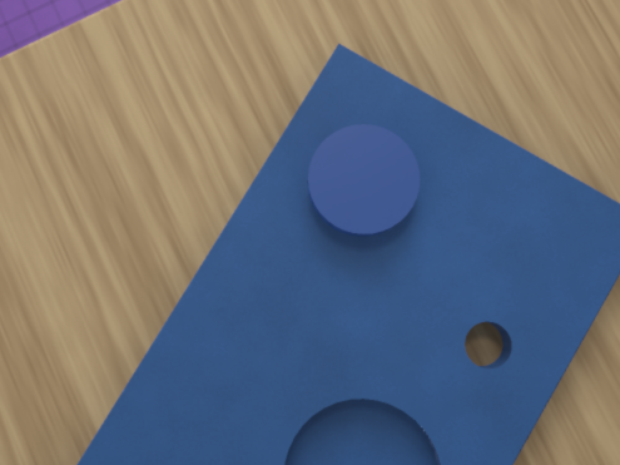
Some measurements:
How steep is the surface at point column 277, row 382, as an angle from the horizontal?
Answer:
~0°.
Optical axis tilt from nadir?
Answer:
~6°.
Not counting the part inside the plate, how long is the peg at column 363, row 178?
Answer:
~9 mm.
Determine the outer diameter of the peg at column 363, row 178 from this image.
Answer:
~35 mm.
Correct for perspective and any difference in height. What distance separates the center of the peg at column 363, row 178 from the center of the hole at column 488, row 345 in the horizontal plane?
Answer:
~65 mm.
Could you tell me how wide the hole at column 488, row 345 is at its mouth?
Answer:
~15 mm.
